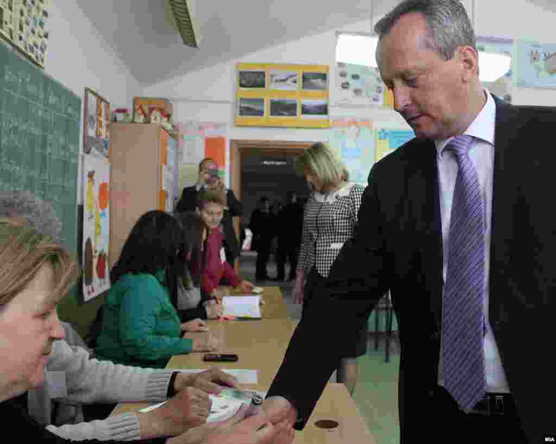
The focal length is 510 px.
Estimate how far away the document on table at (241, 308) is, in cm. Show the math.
Endpoints: (222, 307), (260, 306)
Actual size ≈ 20.6 cm
Apparent size = √((260 − 222)² + (307 − 306)²) = 38 px
Depth = focal length × actual size ÷ apparent size = 510 × 20.6 ÷ 38 = 276.5 cm
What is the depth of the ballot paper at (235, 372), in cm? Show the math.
Endpoints: (172, 370), (258, 374)
Actual size ≈ 28.0 cm
Apparent size = √((258 − 172)² + (374 − 370)²) = 86 px
Depth = focal length × actual size ÷ apparent size = 510 × 28.0 ÷ 86 = 166.0 cm
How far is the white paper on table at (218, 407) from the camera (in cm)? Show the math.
Endpoints: (142, 412), (249, 390)
Actual size ≈ 29.0 cm
Apparent size = √((249 − 142)² + (412 − 390)²) = 109 px
Depth = focal length × actual size ÷ apparent size = 510 × 29.0 ÷ 109 = 135.7 cm
